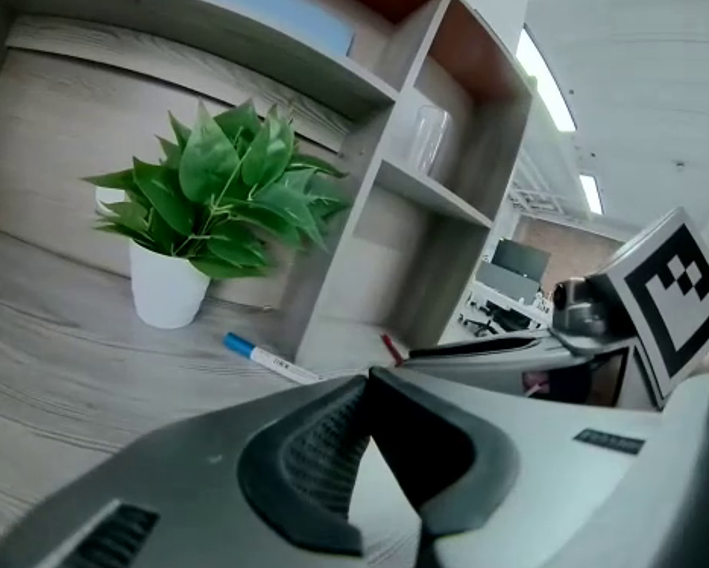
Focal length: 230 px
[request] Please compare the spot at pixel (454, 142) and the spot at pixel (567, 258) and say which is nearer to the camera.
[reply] spot at pixel (454, 142)
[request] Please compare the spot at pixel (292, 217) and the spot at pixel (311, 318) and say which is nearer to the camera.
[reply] spot at pixel (292, 217)
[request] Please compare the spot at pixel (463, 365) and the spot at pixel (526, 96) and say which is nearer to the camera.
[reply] spot at pixel (463, 365)
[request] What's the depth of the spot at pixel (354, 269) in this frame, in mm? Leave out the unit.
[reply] 417
